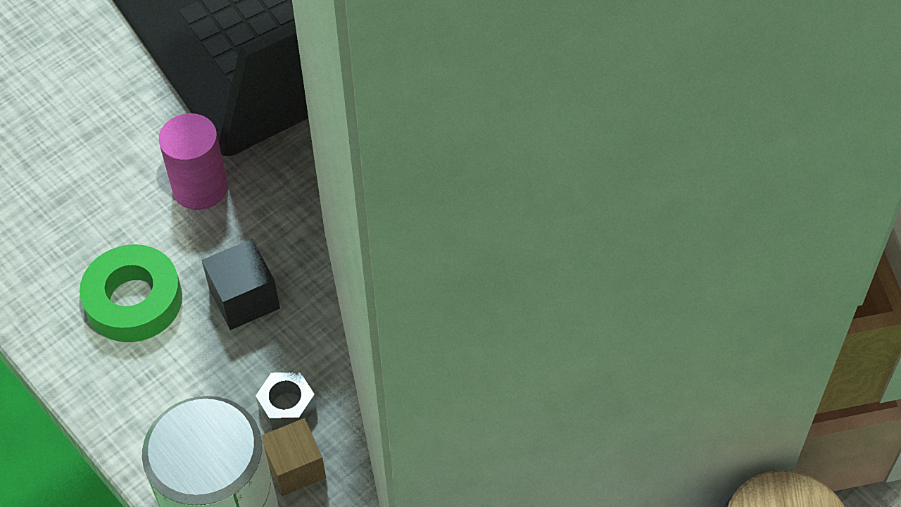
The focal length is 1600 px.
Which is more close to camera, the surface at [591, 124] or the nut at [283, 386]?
The surface at [591, 124]
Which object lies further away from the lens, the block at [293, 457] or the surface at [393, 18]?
The block at [293, 457]
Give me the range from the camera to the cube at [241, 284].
1032 millimeters
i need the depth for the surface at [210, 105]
1143 millimeters
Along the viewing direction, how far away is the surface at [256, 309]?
1050 millimeters
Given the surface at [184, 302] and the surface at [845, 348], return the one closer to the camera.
The surface at [845, 348]
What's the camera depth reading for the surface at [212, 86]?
1152 millimeters
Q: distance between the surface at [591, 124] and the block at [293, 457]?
447 millimeters
